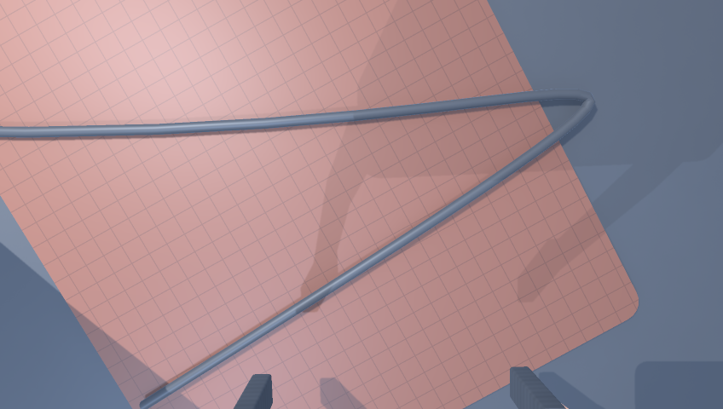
### Roughly how far is the point at (x=535, y=224) from the point at (x=142, y=355) in the actual scene? Give it in inches. A rough figure will do.
Going straight from the point at (x=535, y=224) to the point at (x=142, y=355) covers 9 inches.

### I want to know how far the point at (x=76, y=183) is from the camera. Give it in inches. A rough figure will do.
The point at (x=76, y=183) has a depth from the camera of 8 inches.

### Tell me the distance from the viewpoint to the point at (x=483, y=132). Give it in inches. A rough figure will do.
Seen from the camera, the point at (x=483, y=132) lies at a depth of 8 inches.

### So how far away from us is the point at (x=42, y=342) in this picture? Give it in inches. A rough figure will do.
Measured from the camera, the point at (x=42, y=342) is 8 inches away.

### depth of the point at (x=39, y=106)
Give it in inches. A rough figure will do.
In camera coordinates, the point at (x=39, y=106) has a depth of 7 inches.

### Camera distance of the point at (x=118, y=369)? Give it in inches. A rough figure will do.
The distance from the camera to the point at (x=118, y=369) is 8 inches.

